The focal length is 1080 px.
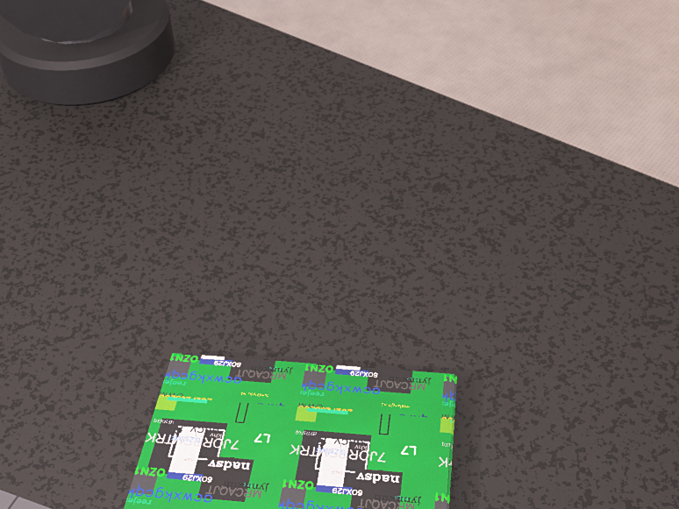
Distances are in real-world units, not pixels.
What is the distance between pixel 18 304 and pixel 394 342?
0.676ft

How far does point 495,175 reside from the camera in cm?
65.6

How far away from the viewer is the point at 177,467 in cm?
49.0

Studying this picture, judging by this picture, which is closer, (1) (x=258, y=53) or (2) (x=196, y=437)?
(2) (x=196, y=437)

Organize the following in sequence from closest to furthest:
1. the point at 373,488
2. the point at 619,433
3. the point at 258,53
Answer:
the point at 373,488
the point at 619,433
the point at 258,53

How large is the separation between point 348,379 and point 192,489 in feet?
0.305

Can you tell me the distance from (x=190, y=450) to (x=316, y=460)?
58mm

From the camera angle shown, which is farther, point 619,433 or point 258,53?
point 258,53

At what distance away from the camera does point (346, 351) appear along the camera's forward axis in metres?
0.557

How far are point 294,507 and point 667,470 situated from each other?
0.173m

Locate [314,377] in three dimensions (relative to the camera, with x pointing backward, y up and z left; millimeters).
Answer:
(-526, -60, 12)

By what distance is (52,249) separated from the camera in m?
0.621

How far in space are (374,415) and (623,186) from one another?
236 mm

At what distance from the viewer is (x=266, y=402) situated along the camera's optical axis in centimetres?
51.6

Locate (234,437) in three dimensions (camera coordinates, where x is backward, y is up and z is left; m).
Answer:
(-0.501, -0.085, 0.049)

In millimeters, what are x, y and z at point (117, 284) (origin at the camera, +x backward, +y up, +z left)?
(-599, -17, 123)

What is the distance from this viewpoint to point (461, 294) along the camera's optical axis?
58.4 centimetres

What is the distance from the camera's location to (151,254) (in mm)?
615

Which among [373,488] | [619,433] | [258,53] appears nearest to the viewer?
[373,488]

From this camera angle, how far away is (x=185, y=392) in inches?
20.53

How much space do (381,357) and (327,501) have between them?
10.0 cm

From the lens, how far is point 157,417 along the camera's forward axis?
1.677 ft
